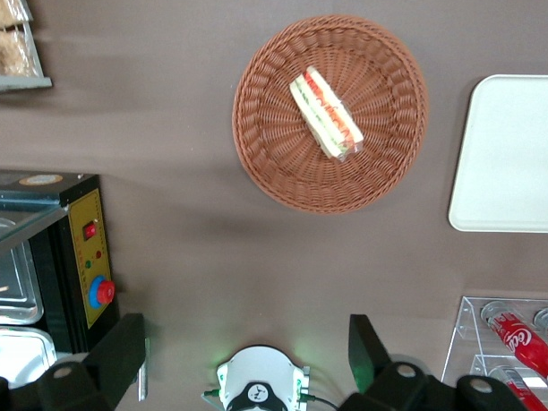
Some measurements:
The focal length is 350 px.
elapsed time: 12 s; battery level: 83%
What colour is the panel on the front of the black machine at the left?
The panel is yellow.
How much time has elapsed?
The elapsed time is 12 s.
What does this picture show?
A robot's gripper faces a grey surface holding a wicker basket with a wrapped sandwich, a white tray, a black and yellow machine, and red bottles in a clear container.
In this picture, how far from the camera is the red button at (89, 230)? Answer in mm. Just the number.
595
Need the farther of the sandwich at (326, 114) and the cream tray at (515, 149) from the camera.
cream tray
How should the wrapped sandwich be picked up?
Gently, without squeezing it
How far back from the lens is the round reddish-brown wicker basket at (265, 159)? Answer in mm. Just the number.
581
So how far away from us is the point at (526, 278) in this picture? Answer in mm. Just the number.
661
